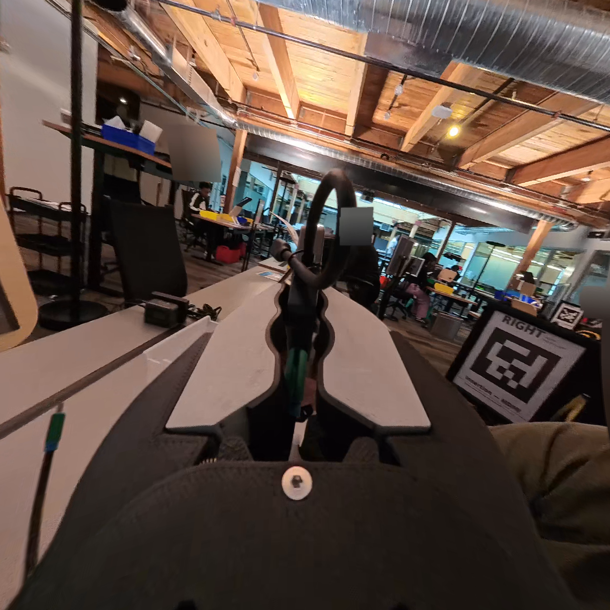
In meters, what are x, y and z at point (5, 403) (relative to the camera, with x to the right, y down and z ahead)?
(-0.441, 0.145, 0.377)

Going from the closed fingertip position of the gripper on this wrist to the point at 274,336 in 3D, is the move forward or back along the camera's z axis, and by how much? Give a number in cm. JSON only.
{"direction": "back", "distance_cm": 4.9}

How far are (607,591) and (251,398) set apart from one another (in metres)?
0.42

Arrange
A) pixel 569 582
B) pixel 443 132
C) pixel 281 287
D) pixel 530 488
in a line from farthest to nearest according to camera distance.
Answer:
pixel 443 132, pixel 530 488, pixel 569 582, pixel 281 287

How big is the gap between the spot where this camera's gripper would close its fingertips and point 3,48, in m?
5.80

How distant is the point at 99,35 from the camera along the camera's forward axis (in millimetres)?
4113

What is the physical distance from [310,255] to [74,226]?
216.3 centimetres

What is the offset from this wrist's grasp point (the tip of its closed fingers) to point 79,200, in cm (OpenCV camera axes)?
(-139.3, -63.5, 143.6)

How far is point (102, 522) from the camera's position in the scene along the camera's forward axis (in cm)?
4.8

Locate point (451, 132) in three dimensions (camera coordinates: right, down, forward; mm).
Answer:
(2550, -2997, 4450)

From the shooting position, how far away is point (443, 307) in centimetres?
485.0

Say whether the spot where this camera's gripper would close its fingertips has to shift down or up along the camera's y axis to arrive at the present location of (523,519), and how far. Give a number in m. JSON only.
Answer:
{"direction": "down", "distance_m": 0.050}

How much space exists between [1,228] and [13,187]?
2383 mm

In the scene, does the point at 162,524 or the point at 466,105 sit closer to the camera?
the point at 162,524

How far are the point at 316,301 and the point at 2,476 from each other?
44.5 centimetres

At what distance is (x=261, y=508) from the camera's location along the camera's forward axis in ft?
0.15

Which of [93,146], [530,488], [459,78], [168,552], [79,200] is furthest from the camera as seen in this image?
[459,78]

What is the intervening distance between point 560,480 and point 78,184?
2.27 metres

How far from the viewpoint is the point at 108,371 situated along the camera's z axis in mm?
497

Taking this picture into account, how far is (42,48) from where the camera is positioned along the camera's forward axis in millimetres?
3571

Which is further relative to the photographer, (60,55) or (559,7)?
(60,55)

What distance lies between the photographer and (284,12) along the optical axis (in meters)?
3.13

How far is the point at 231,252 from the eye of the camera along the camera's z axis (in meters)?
4.67

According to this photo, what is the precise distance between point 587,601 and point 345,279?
2173 mm

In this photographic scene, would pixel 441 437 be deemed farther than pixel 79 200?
No

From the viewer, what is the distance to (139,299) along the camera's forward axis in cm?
95.0

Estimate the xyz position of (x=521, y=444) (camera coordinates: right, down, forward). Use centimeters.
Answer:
(28.6, 18.4, 33.8)
